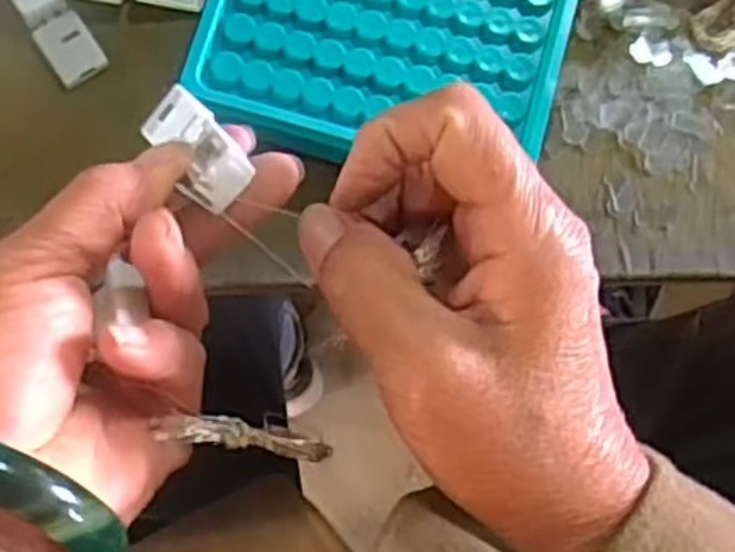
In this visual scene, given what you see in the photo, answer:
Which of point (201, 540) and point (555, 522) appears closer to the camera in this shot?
point (555, 522)

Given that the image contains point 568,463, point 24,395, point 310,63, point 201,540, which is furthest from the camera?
point 201,540

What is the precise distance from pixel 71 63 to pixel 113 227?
13.7 centimetres

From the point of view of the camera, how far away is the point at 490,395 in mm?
227

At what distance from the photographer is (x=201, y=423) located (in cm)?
24.2

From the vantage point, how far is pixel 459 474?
0.24m

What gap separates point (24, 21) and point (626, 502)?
0.27 metres

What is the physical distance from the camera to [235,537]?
0.46m

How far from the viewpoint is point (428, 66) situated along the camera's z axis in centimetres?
33.9

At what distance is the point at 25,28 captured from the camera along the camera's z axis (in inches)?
13.65

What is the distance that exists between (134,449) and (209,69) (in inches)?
5.99

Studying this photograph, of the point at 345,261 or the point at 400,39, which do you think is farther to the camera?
the point at 400,39

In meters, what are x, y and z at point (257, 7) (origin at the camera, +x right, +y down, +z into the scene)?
(-0.041, -0.099, 0.336)

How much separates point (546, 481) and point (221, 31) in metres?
0.20

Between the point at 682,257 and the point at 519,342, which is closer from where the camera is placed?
the point at 519,342

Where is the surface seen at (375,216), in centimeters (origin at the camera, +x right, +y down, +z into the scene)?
(0.2, -1.6, 25.6)

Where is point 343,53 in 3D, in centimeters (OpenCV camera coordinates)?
(-0.9, -8.1, 33.5)

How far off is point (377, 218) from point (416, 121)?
3.5cm

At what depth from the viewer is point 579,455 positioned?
0.24 meters

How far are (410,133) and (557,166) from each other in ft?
0.48

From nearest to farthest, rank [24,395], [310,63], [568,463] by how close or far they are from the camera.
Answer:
[24,395] → [568,463] → [310,63]

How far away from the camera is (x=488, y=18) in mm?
343

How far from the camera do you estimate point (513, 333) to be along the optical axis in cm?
23.0
